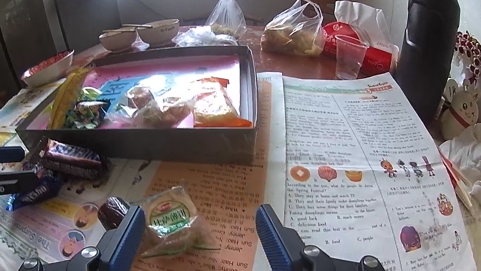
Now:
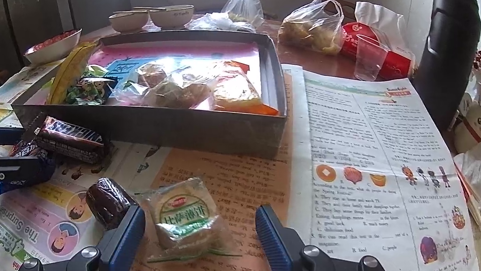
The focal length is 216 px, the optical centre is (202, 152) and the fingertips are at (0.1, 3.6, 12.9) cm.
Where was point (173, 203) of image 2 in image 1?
[160, 208]
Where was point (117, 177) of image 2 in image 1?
[116, 190]
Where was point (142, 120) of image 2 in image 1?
[134, 139]
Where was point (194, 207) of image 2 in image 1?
[177, 210]
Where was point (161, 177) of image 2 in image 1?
[152, 187]
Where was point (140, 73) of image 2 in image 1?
[129, 97]
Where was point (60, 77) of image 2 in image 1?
[59, 103]
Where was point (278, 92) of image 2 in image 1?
[253, 103]
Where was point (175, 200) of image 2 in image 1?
[162, 205]
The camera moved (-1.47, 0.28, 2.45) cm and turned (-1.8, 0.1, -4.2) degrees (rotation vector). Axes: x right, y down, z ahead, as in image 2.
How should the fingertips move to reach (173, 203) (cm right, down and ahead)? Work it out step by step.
Match in image 1: (160, 208)
Lens distortion: small
With the camera's turn undone = (160, 208) rotated by (1.8, -0.1, 4.2) degrees = (156, 198)
Disparity in x = 156 - 173 = -17 px
Pixels from centre = 156 - 202 = -46 px
Depth = (focal length * move right - pixels from centre * move ahead) / disparity = (216 * (-1.47) - (-46) * 2.45) / (-17) = (-317.52 - (-112.7)) / (-17) = -204.82 / (-17) = 12.0 cm
Right of the camera = (x - centre x) * depth / focal length = (173 - 202) * 12.0 / 216 = -1.6 cm
Down from the camera = (y - centre y) * depth / focal length = (203 - 152) * 12.0 / 216 = 2.8 cm
From the fingertips = (right, down, depth) - fingertips = (-1.6, 2.8, 12.0) - (0.1, 3.6, 12.9) = (-1.7, -0.8, -0.9) cm
Would the fingertips close on that exact spot? yes
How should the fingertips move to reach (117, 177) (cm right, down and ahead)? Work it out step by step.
Match in image 1: (116, 190)
Lens distortion: small
With the camera's turn undone = (116, 190) rotated by (1.8, -0.1, 4.2) degrees = (114, 177)
Disparity in x = 114 - 117 = -3 px, too small to triangulate
Depth ~ 15.7 cm
Right of the camera ~ -6.5 cm
Down from the camera ~ 1.9 cm
From the fingertips = (right, down, depth) - fingertips = (-6.5, 1.9, 15.7) - (0.1, 3.6, 12.9) = (-6.6, -1.7, 2.8) cm
Would the fingertips close on that exact spot? no
